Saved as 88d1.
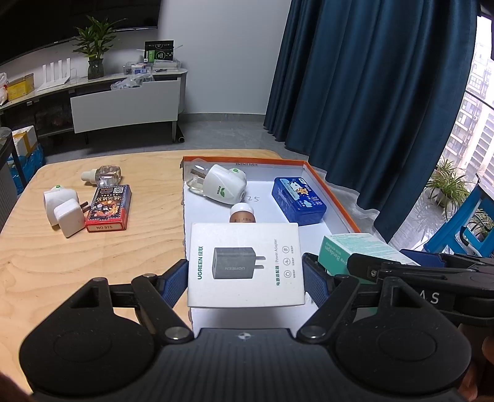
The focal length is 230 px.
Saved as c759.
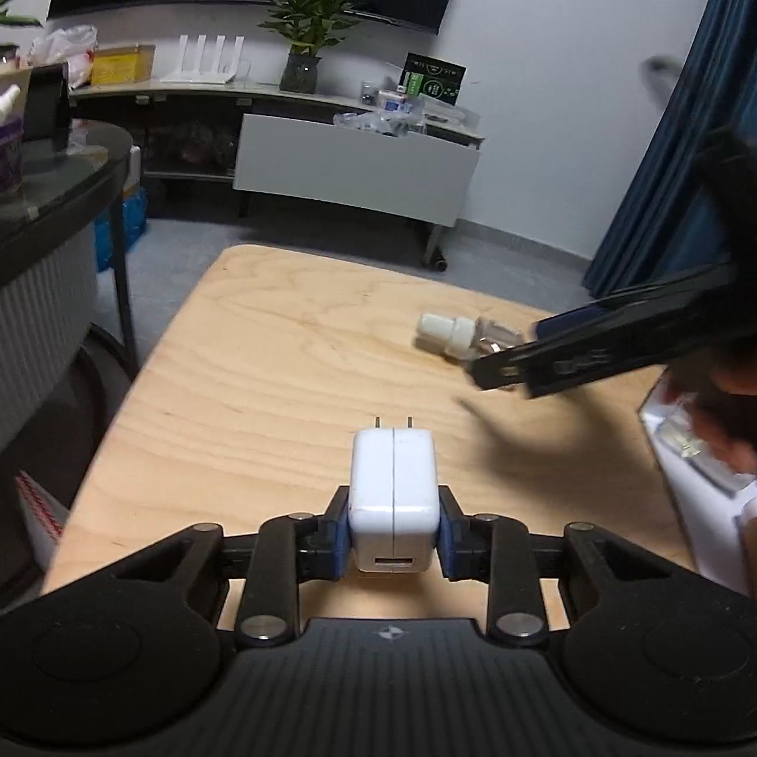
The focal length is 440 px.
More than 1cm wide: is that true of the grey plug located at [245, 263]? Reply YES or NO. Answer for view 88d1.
YES

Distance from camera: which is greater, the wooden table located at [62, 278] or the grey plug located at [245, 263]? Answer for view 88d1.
the wooden table

